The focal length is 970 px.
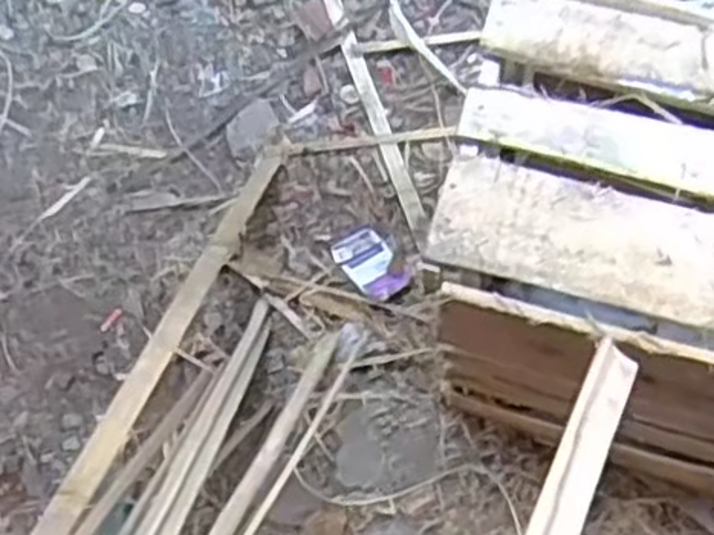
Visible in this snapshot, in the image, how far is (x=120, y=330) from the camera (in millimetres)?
1246

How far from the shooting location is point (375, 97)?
1.341 m

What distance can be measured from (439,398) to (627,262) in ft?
1.450

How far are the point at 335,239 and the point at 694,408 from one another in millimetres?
526

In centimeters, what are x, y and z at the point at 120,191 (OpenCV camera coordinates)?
(-32.1, -10.3, 132.3)

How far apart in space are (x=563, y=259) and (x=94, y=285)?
70.5 centimetres

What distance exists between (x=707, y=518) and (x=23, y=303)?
888 mm

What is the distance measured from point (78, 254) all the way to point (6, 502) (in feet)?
1.072

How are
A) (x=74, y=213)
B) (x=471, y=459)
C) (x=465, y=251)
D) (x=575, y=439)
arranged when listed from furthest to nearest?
(x=74, y=213), (x=471, y=459), (x=465, y=251), (x=575, y=439)

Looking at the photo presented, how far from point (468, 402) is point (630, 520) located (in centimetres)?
22.7

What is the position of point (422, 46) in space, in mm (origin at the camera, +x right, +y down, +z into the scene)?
(92, -310, 1362)

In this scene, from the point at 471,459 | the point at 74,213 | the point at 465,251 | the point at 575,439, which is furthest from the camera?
the point at 74,213

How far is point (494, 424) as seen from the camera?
1.160m

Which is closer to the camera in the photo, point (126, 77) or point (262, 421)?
point (262, 421)

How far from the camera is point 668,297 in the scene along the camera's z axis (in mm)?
772

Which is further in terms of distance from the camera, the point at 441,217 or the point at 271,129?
the point at 271,129

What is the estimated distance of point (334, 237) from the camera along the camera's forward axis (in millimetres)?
1269

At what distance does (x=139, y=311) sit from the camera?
4.126 ft

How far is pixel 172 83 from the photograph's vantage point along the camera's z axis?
1.381 m

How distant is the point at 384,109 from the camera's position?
1335 mm

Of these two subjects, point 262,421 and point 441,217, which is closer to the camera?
point 441,217

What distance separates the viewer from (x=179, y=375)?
121.0cm

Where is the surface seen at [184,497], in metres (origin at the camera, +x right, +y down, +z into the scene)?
(-0.155, 0.207, 0.876)
